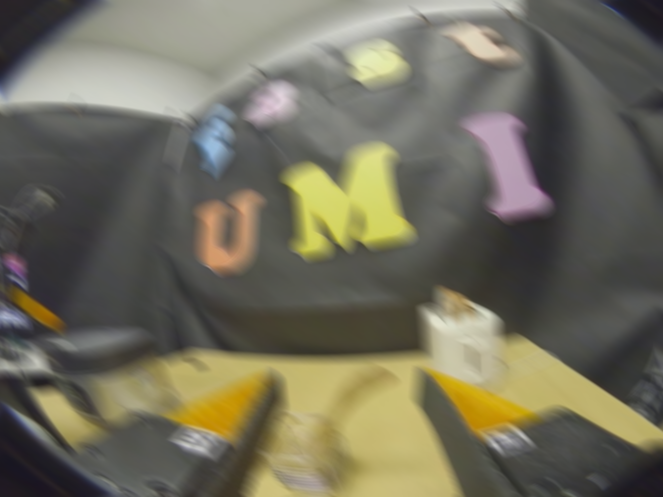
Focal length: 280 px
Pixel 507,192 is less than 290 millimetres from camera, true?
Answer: no
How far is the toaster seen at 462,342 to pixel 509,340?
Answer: 300 millimetres
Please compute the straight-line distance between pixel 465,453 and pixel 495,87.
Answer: 881 millimetres
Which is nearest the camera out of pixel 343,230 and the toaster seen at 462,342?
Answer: the toaster seen at 462,342
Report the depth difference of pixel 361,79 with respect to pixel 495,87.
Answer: 240 millimetres
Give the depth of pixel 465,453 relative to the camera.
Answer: 62 millimetres
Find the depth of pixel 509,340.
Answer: 565 millimetres
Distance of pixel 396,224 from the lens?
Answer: 676 millimetres
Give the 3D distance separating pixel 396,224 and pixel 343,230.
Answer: 148 millimetres
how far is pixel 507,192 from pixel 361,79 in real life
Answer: 650 millimetres
